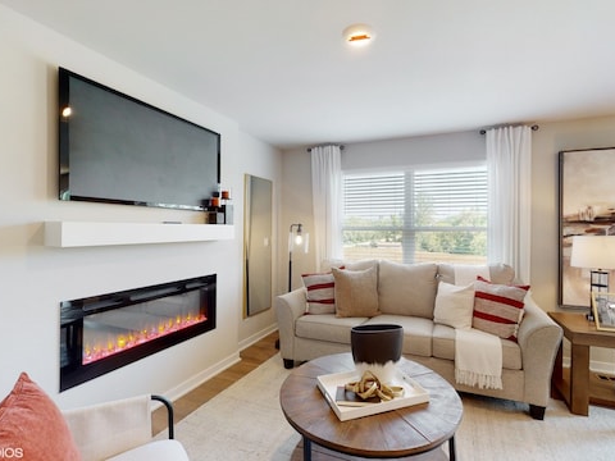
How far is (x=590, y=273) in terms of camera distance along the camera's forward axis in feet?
9.32

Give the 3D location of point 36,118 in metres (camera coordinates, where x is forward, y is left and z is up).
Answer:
(1.86, 1.42, 0.59)

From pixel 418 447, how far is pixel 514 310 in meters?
1.64

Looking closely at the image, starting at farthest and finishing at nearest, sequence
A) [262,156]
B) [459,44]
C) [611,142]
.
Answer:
[262,156] → [611,142] → [459,44]

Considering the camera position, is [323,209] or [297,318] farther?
[323,209]

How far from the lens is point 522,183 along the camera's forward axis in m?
3.11

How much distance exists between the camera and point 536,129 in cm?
312

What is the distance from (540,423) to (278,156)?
3.71 metres

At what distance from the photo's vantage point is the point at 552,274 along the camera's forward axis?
306cm

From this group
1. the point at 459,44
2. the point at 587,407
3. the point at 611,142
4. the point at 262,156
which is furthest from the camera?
the point at 262,156

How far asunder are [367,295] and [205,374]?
1.57 metres

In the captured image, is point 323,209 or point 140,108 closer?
point 140,108

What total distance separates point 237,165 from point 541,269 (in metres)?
3.20

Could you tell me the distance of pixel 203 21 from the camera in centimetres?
174

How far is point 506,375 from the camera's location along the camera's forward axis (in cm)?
225

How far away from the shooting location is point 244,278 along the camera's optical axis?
12.0 ft

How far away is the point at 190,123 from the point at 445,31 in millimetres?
1974

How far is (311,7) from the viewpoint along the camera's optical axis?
1584 mm

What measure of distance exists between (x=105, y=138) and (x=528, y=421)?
10.8ft

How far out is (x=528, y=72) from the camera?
2.12 m

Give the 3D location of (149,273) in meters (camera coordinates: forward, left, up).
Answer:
(2.45, 1.11, -0.31)

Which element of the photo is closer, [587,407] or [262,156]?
[587,407]

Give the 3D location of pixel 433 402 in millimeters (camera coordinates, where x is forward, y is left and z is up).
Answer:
(1539, -606, -820)
